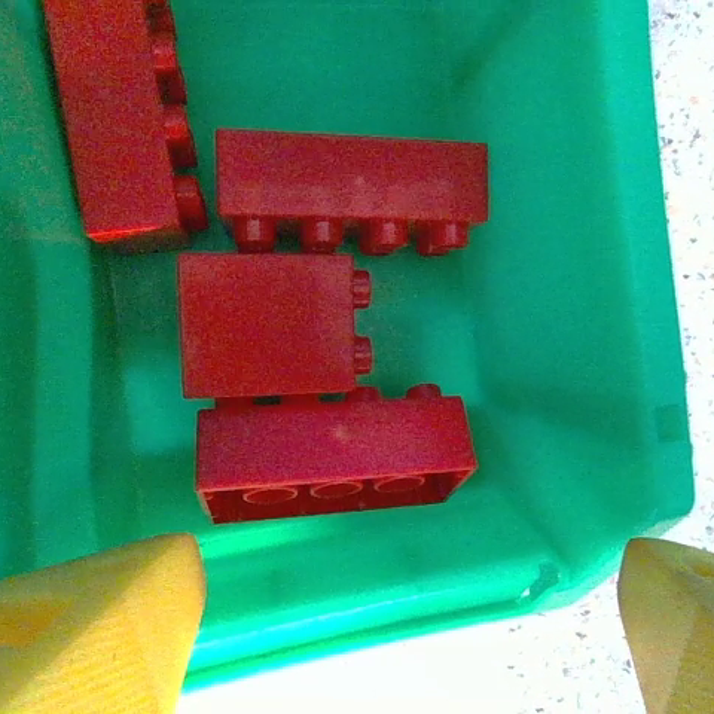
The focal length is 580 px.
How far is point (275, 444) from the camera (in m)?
0.128
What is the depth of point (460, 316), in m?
0.171
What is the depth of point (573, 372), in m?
0.123
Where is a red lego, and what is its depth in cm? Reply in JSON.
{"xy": [387, 186], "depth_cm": 13.4}
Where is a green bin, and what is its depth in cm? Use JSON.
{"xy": [60, 438], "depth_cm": 10.3}
